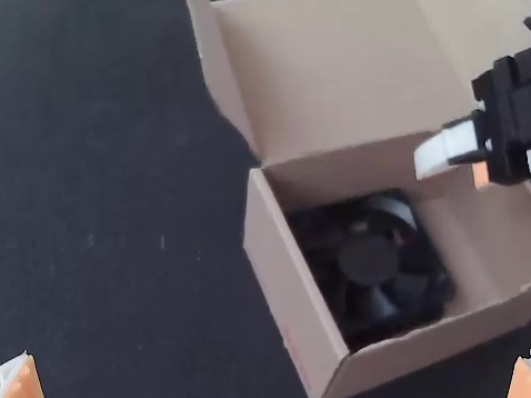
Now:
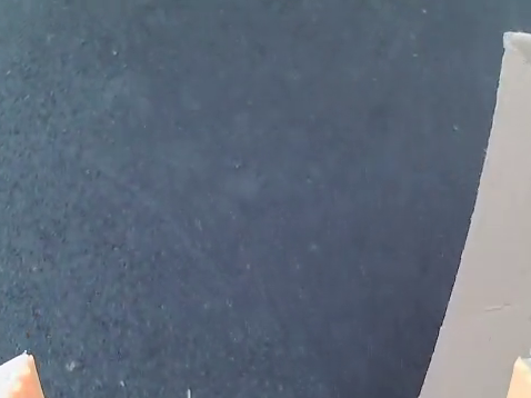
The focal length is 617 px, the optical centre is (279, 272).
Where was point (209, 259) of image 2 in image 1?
[164, 176]
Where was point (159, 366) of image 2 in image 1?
[142, 231]
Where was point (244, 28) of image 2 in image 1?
[166, 68]
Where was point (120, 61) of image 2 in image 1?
[97, 96]
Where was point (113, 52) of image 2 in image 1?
[92, 93]
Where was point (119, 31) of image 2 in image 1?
[94, 82]
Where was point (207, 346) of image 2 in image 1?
[169, 216]
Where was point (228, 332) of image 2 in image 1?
[180, 208]
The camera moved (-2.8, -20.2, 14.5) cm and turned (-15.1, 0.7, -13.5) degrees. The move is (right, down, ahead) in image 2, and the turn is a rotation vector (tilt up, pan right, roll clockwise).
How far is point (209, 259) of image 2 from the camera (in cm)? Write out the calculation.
In image 1: (164, 176)
Lens distortion: small
Without the rotation = (164, 176) rotated by (15.1, -0.7, 13.5) degrees = (194, -29)
Parallax in y = -29 - 259 = -288 px
Pixels from centre = -29 - 272 = -301 px
Depth = (focal length * move down - pixels from centre * move ahead) / parallax = (617 * (-20.2) - (-301) * 14.5) / (-288) = (-12463.4 - (-4364.5)) / (-288) = -8098.9 / (-288) = 28.1 cm
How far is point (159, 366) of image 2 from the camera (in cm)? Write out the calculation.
In image 1: (142, 231)
Lens distortion: small
Without the rotation = (142, 231) rotated by (15.1, -0.7, 13.5) degrees = (160, 27)
Parallax in y = 27 - 366 = -339 px
Pixels from centre = 27 - 272 = -245 px
Depth = (focal length * move down - pixels from centre * move ahead) / parallax = (617 * (-20.2) - (-245) * 14.5) / (-339) = (-12463.4 - (-3552.5)) / (-339) = -8910.9 / (-339) = 26.3 cm
